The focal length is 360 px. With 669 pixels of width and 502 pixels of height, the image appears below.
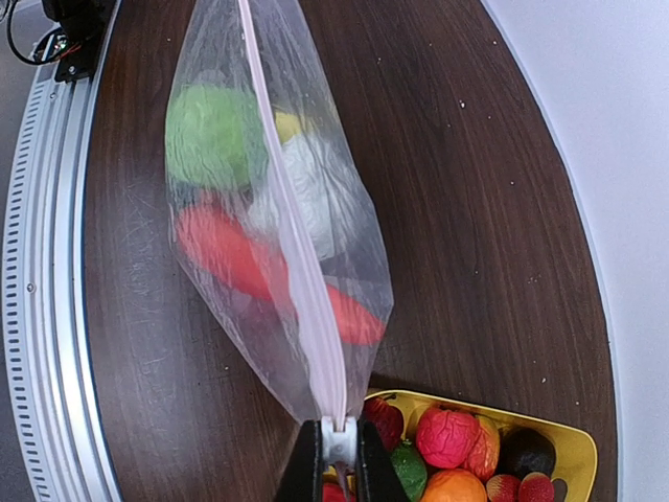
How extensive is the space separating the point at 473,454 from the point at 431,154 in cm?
36.9

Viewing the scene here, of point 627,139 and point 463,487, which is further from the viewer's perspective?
point 627,139

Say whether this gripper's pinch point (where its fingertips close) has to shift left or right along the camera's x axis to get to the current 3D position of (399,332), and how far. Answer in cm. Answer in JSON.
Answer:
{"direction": "right", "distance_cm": 6.5}

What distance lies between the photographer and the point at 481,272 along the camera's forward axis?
42.0 centimetres

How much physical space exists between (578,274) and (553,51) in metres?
0.40

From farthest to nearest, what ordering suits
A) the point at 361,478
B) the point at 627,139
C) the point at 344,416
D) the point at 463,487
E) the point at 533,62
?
the point at 533,62
the point at 627,139
the point at 463,487
the point at 344,416
the point at 361,478

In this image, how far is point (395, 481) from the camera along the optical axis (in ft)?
0.20

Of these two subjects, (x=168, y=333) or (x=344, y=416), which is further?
(x=168, y=333)

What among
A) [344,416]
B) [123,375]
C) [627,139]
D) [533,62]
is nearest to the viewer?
[344,416]

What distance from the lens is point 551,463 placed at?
297mm

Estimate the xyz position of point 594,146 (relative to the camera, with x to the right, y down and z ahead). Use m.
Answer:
(0.416, -0.166, 0.461)

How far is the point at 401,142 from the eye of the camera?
0.44 m

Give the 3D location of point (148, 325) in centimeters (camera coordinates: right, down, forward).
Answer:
(-20.0, 8.1, 33.0)

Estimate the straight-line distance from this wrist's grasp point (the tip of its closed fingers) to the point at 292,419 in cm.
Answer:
27.8

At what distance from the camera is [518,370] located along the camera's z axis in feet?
1.30

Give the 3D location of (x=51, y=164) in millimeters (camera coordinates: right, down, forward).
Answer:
(-371, -108, 343)

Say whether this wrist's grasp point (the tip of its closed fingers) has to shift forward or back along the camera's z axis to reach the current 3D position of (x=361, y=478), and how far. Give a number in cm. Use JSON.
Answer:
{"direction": "back", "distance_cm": 2.7}

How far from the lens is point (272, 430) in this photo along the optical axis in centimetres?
32.9

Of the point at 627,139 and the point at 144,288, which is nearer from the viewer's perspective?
the point at 144,288

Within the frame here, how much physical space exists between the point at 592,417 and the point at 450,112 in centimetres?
51.4

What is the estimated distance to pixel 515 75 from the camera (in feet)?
1.76

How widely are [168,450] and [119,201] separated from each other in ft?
0.92

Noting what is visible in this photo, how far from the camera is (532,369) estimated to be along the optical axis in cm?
40.2

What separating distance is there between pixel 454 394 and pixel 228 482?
271 millimetres

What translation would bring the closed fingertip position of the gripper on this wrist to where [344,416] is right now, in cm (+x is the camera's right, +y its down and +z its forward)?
(0.0, -1.1, -0.6)

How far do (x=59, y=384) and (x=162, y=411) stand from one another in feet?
0.43

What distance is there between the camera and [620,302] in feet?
1.46
